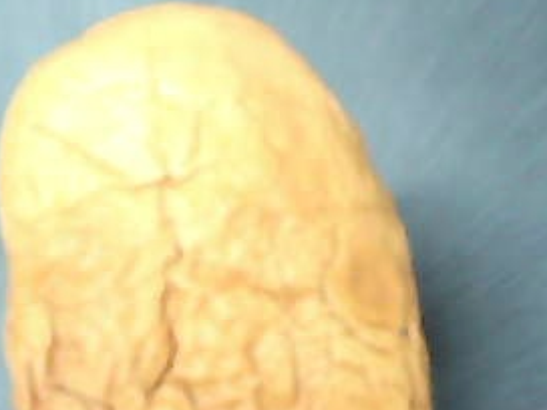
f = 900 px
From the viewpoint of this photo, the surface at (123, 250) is 9.7 centimetres away.
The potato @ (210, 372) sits 9.4 centimetres from the camera.
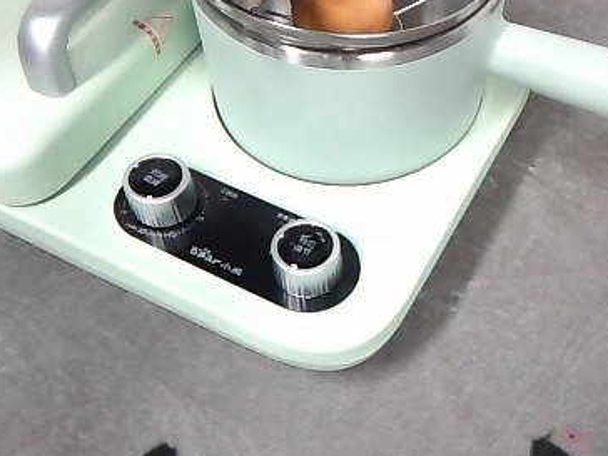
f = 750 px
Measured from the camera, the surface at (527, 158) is 47.4 centimetres away.
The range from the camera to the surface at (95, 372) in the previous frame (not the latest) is 9.4 centimetres.
